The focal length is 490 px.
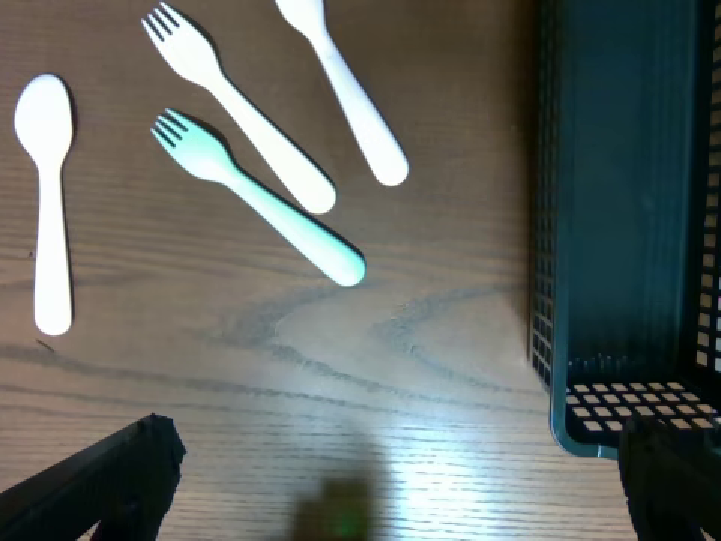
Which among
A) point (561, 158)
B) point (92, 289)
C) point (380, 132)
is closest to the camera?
point (561, 158)

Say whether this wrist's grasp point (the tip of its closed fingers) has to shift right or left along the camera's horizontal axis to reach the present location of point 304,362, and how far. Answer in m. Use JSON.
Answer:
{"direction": "left", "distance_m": 0.042}

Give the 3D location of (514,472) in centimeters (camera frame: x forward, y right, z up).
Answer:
(32.4, 10.5, -13.7)

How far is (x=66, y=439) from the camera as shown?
1.096ft

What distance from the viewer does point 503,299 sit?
0.31m

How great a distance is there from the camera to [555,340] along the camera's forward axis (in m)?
0.23

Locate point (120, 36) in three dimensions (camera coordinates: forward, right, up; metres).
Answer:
(0.306, -0.145, 0.142)

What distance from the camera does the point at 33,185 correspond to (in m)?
0.32

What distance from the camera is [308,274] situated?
31.6 centimetres

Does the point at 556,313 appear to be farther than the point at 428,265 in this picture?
No

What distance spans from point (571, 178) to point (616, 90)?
0.393ft

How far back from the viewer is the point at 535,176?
11.87 inches

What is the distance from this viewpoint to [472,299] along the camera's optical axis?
313 mm

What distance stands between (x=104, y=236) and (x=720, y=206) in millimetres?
376

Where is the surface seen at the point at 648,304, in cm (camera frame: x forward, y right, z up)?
(30.6, 18.8, -2.2)

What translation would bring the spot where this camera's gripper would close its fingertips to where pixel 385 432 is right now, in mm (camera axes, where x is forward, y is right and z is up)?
(230, 11, -74)

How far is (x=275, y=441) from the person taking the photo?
0.33 m

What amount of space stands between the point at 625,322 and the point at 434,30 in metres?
0.22

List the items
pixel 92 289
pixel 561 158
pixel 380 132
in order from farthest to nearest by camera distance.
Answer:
1. pixel 92 289
2. pixel 380 132
3. pixel 561 158

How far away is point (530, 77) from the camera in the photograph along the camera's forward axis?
0.30 metres

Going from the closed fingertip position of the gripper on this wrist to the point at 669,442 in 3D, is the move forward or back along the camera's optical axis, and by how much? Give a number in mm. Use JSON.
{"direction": "back", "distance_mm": 19}

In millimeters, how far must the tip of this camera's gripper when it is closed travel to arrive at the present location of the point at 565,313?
156

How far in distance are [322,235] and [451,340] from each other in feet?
0.35

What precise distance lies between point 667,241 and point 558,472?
0.17m

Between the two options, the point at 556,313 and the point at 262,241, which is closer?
the point at 556,313

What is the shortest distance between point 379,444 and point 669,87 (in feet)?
0.97
